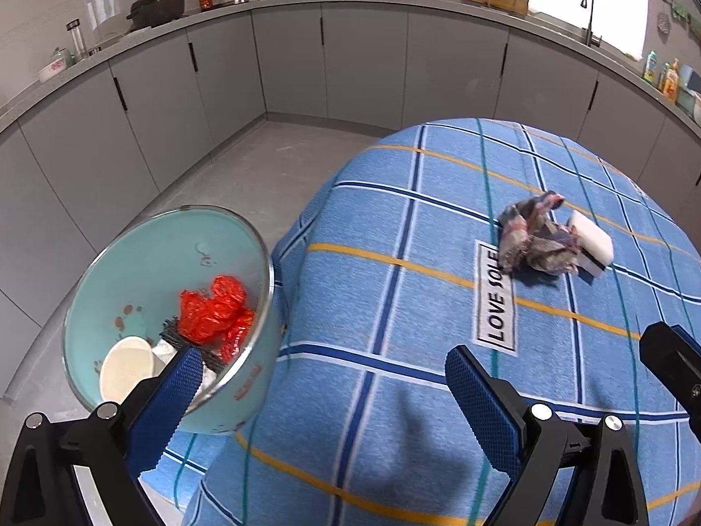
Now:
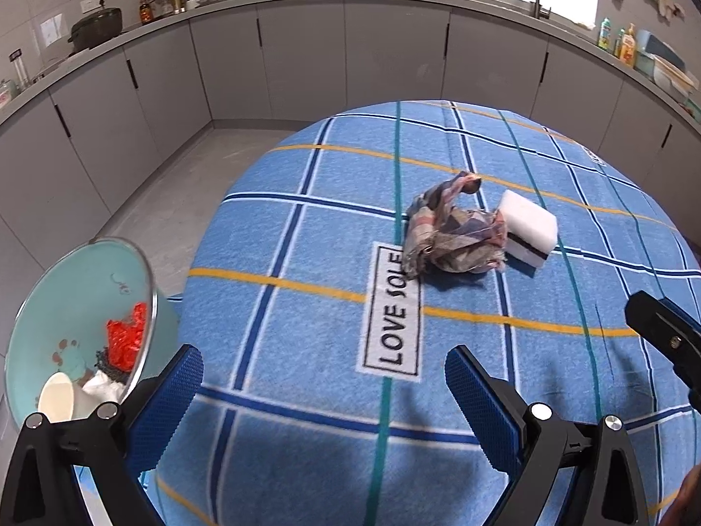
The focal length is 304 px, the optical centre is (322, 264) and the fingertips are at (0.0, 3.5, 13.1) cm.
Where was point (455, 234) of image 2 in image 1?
[548, 239]
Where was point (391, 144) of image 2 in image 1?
[478, 157]
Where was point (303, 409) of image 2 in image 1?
[435, 372]
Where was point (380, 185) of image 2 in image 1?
[474, 193]
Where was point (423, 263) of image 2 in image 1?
[518, 261]
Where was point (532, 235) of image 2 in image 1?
[595, 249]
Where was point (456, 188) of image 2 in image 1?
[548, 203]
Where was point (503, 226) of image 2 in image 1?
[578, 238]
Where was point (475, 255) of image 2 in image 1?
[559, 259]
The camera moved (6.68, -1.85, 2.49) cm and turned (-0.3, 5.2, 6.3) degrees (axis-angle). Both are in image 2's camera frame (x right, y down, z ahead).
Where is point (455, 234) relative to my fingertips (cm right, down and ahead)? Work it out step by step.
In image 1: (548, 239)
Lens distortion: too large to triangulate
Depth by eye ≈ 16.1 cm
Right of the camera ≈ 7.6 cm
Down from the camera ≈ -1.8 cm
From the fingertips = (right, down, depth) - fingertips = (7.6, -1.8, 16.1) - (0.0, 3.5, 13.1) = (7.6, -5.3, 3.0) cm
Between the fingers? no
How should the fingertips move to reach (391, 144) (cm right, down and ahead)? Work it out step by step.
In image 1: (478, 157)
Lens distortion: too large to triangulate
Depth by eye ≈ 29.2 cm
Right of the camera ≈ 7.2 cm
Down from the camera ≈ -12.5 cm
From the fingertips = (right, down, depth) - fingertips = (7.2, -12.5, 29.2) - (0.0, 3.5, 13.1) = (7.2, -16.0, 16.1) cm
Between the fingers? no
